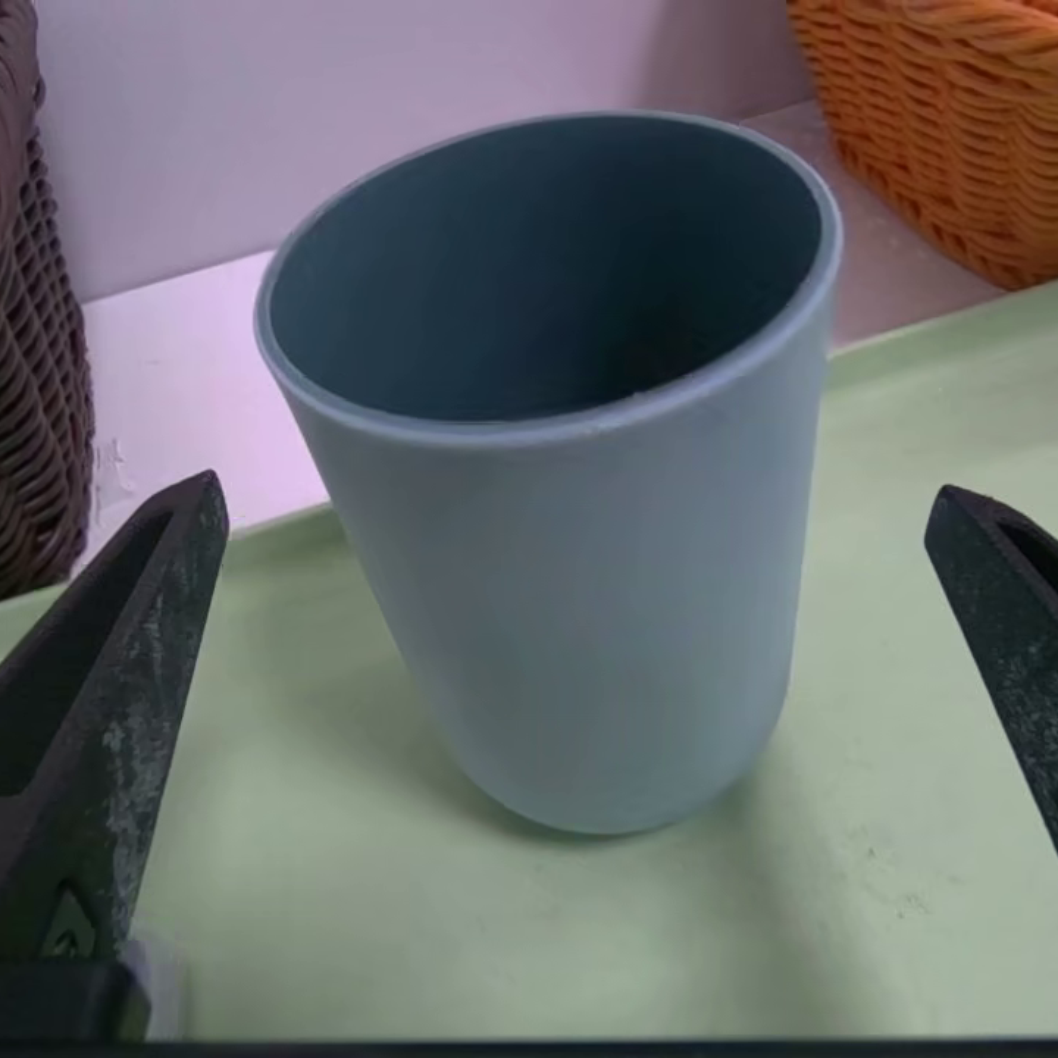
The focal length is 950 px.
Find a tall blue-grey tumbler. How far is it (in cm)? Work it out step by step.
Location: (545, 299)
Edge pixels: (485, 790), (568, 116)
Apparent size = sqrt((568 - 485)**2 + (790 - 116)**2) = 679 px
True size ~ 10.9 cm
Depth = focal length * true size / apparent size = 950 * 10.9 / 679 = 15.3 cm
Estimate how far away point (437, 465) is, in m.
0.095
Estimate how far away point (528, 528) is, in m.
0.101
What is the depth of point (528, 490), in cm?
9.6
